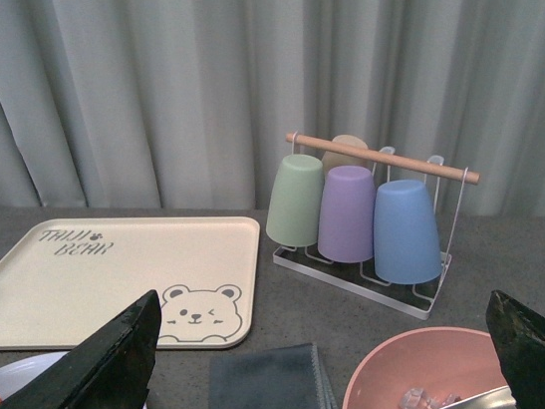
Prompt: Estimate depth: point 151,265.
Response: 0.591 m

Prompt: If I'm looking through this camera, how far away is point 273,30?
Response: 0.594 m

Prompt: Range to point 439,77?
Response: 0.607 m

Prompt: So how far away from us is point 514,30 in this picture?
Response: 0.576 m

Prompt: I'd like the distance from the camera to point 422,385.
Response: 0.354 m

